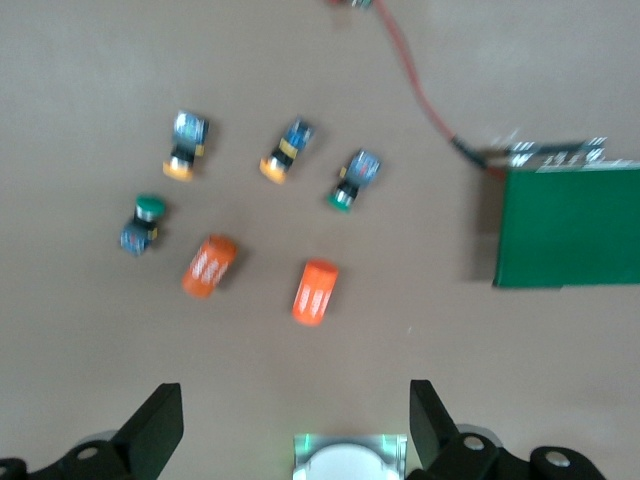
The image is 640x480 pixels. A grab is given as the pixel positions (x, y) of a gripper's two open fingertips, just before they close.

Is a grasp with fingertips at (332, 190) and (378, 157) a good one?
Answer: No

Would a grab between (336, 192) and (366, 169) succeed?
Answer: No

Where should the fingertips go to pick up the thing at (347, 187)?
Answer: [[335, 170], [368, 192]]

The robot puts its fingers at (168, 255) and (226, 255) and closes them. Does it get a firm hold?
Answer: No

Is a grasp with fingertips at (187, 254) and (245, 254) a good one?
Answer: Yes

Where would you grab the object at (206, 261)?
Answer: [[192, 252], [231, 275]]

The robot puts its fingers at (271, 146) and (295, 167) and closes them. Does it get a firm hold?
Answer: Yes

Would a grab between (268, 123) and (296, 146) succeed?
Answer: No

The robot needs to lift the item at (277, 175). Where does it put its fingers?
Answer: [[274, 138], [304, 160]]

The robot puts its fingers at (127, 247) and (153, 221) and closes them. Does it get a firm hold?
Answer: No

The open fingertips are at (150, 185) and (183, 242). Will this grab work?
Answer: No

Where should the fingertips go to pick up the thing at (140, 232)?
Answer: [[127, 213], [166, 235]]

